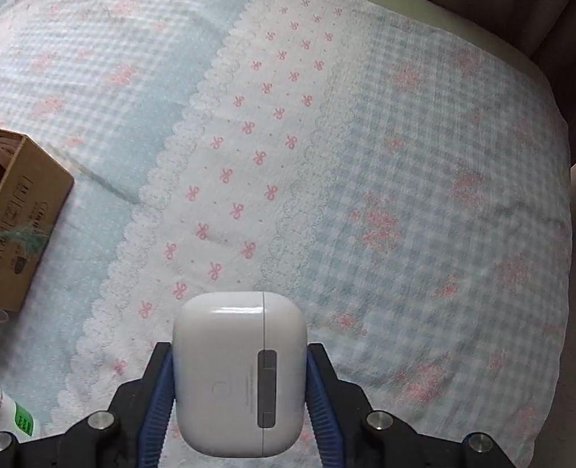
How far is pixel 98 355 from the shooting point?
0.918 ft

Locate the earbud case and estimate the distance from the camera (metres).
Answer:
(236,377), 0.101 metres

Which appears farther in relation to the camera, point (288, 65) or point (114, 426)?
point (288, 65)

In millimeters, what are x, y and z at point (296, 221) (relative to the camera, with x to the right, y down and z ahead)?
(8, -12, 330)

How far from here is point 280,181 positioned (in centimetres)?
34.1

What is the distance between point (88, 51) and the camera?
0.397m

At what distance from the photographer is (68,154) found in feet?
1.119

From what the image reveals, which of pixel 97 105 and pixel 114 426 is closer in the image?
pixel 114 426

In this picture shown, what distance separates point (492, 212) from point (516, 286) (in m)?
0.084

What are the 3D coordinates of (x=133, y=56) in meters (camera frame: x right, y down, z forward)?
(-0.194, -0.241, 0.391)

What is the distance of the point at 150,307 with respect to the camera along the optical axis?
300 mm

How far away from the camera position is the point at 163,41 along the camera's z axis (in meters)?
0.400

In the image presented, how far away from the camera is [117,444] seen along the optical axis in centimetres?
6.4

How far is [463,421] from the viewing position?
0.273m

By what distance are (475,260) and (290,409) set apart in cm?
29.4

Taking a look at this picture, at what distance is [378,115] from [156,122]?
0.809 feet

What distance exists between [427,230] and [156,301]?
10.61 inches

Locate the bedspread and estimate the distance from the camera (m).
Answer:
(350,159), 0.352 m

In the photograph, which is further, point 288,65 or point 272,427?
point 288,65
